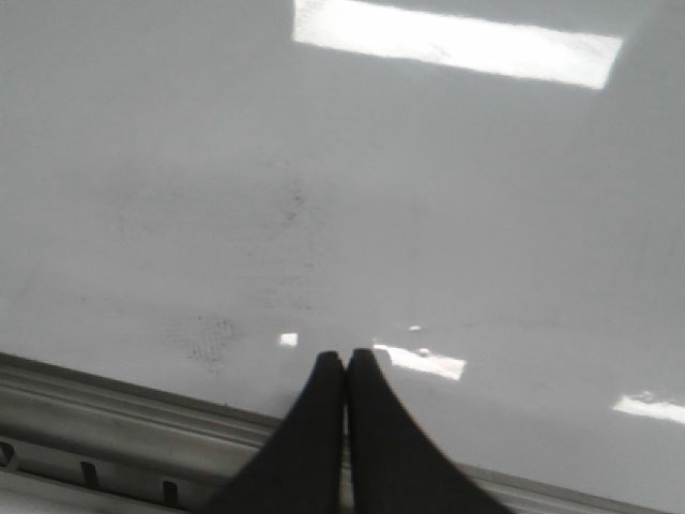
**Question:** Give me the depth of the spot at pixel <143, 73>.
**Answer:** Approx. 15.2 cm

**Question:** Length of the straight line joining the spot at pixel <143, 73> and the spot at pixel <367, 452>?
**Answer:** Approx. 12.7 cm

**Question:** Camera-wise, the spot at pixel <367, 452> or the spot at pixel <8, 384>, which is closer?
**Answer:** The spot at pixel <367, 452>

